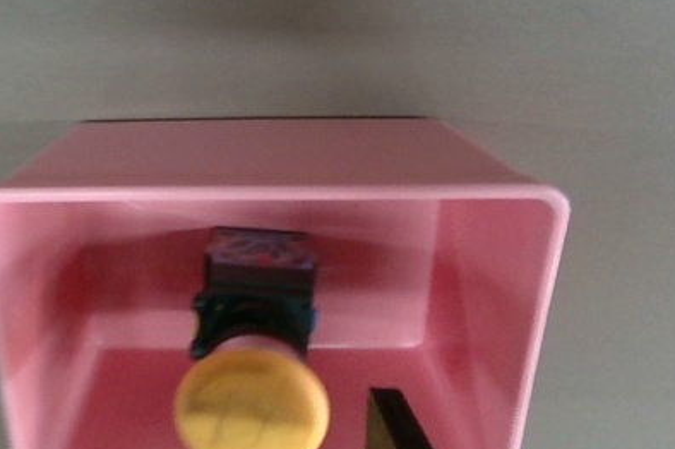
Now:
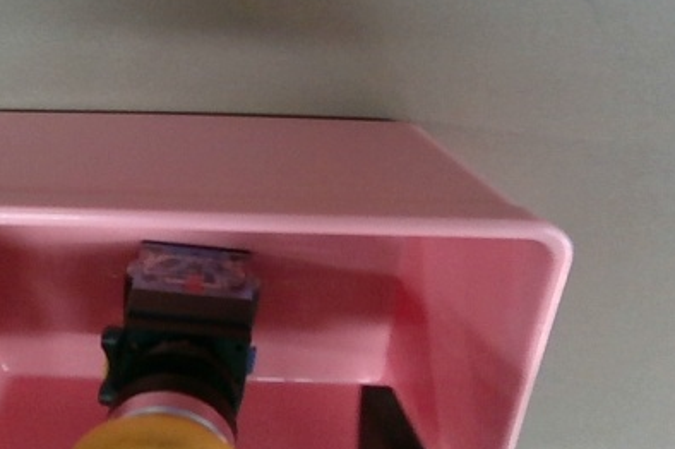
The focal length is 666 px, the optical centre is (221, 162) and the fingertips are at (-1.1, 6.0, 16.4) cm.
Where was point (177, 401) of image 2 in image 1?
[261, 341]
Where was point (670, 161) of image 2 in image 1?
[664, 144]
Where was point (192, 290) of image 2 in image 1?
[262, 263]
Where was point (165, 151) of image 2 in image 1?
[240, 146]
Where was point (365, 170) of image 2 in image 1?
[403, 153]
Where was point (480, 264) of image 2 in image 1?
[498, 228]
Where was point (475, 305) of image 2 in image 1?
[496, 262]
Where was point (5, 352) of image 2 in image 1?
[99, 328]
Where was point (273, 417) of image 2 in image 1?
[330, 376]
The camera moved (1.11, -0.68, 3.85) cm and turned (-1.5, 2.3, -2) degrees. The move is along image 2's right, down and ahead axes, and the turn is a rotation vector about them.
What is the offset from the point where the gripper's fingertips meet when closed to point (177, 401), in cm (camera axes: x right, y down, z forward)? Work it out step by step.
Same point in image 1: (261, 341)
Lens distortion: small
Corrected for the turn = (261, 341) rotated by (1.5, -2.3, 2) degrees = (228, 323)
Disparity in y = 323 - 401 = -78 px
Pixels from centre = 323 - 162 = 161 px
Depth = (focal length × move down - pixels from centre × move ahead) / disparity = (666 × (-0.68) - 161 × 3.85) / (-78) = (-452.88 - 619.85) / (-78) = -1072.73 / (-78) = 13.8 cm
Right of the camera = (x - centre x) × depth / focal length = (177 - 221) × 13.8 / 666 = -0.9 cm
Down from the camera = (y - centre y) × depth / focal length = (401 - 162) × 13.8 / 666 = 5.0 cm
From the fingertips = (right, down, depth) - fingertips = (-0.9, 5.0, 13.8) - (-1.1, 6.0, 16.4) = (0.2, -1.0, -2.6) cm
Between the fingers? maybe
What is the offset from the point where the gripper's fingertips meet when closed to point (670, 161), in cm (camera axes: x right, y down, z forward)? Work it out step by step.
Same point in image 1: (664, 144)
Lens distortion: small
Corrected for the turn = (664, 144) rotated by (1.5, -2.3, 2) degrees = (627, 142)
Disparity in x = 627 - 670 = -43 px
Pixels from centre = 627 - 221 = 406 px
Depth = (focal length × move right - pixels from centre × move ahead) / disparity = (666 × 1.11 - 406 × 3.85) / (-43) = (739.26 - 1563.1) / (-43) = -823.84 / (-43) = 19.2 cm
Right of the camera = (x - centre x) × depth / focal length = (670 - 221) × 19.2 / 666 = 12.9 cm
Down from the camera = (y - centre y) × depth / focal length = (161 - 162) × 19.2 / 666 = 0.0 cm
From the fingertips = (right, down, depth) - fingertips = (12.9, 0.0, 19.2) - (-1.1, 6.0, 16.4) = (14.0, -6.0, 2.8) cm
Between the fingers? no
